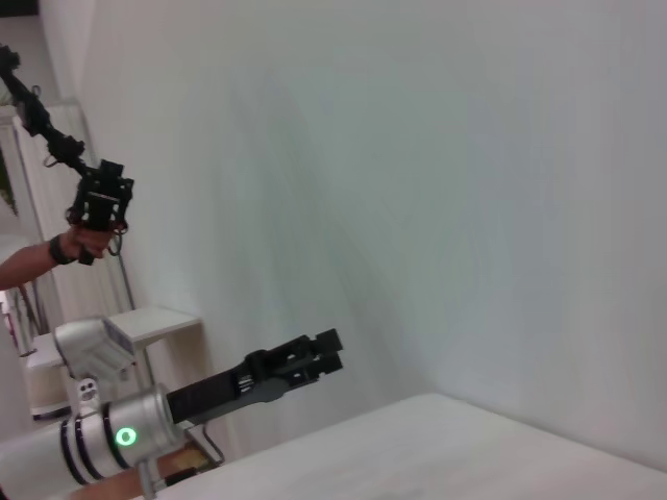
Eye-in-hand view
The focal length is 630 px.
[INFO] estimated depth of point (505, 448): 0.64 m
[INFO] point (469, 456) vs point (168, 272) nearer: point (469, 456)
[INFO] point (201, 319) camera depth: 1.83 m
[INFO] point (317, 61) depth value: 0.95 m
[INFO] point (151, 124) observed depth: 1.90 m
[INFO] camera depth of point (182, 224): 1.80 m
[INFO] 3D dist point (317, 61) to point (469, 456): 0.61 m
